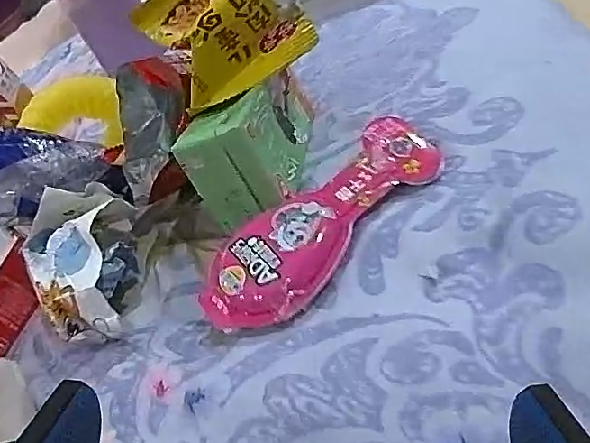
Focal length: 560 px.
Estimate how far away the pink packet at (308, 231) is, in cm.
21.6
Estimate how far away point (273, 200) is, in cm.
22.4
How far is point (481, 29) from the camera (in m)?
0.268
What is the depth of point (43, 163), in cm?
24.4
